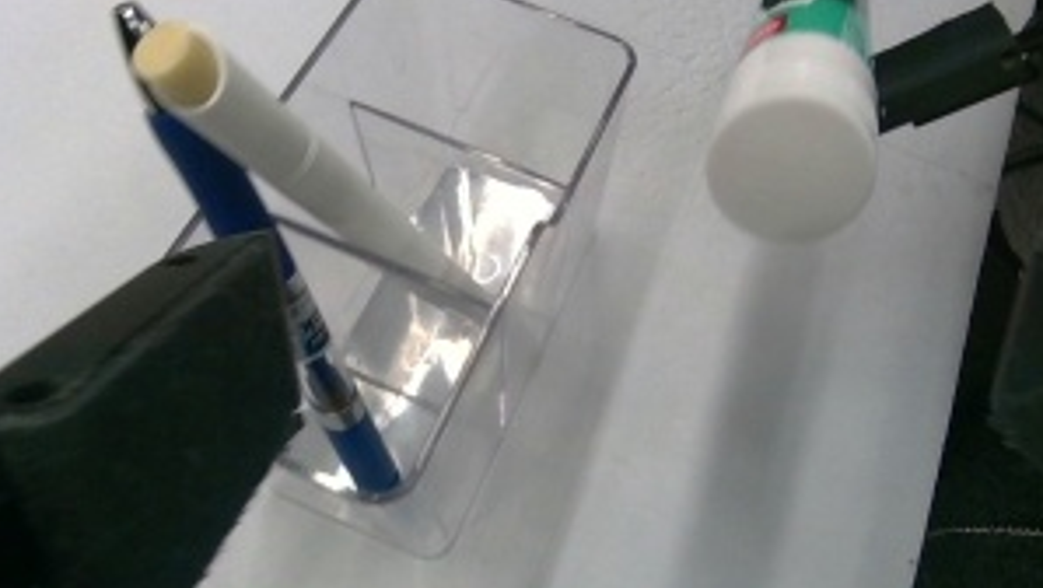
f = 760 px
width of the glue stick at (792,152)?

2.4 cm, roughly.

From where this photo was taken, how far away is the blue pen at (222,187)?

13.5 cm, roughly.

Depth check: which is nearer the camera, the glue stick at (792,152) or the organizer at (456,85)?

The closer one is the glue stick.

